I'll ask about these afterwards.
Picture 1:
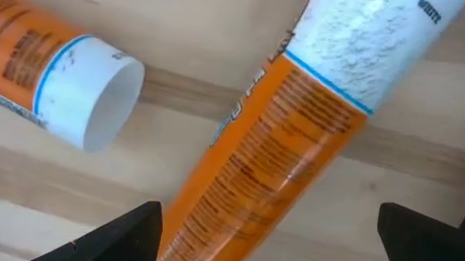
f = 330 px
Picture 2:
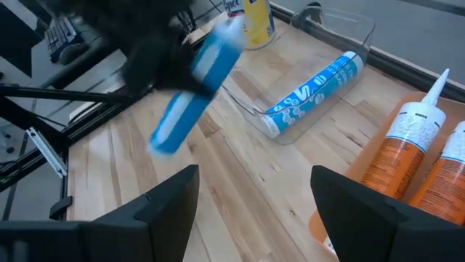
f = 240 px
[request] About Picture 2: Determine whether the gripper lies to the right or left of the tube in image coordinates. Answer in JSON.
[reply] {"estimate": "left"}
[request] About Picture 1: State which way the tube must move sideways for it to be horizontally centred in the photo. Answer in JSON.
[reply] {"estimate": "right"}
